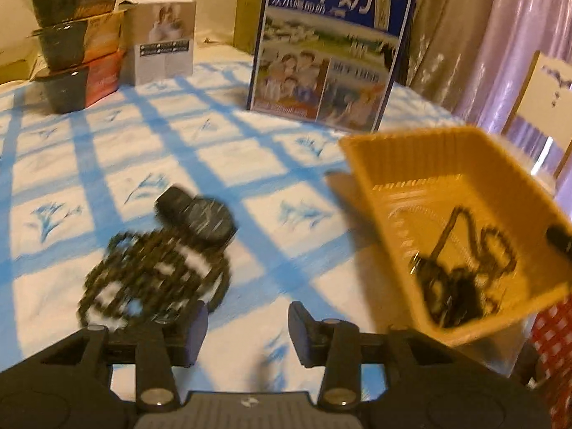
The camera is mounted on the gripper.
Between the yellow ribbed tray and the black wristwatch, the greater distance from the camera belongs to the yellow ribbed tray.
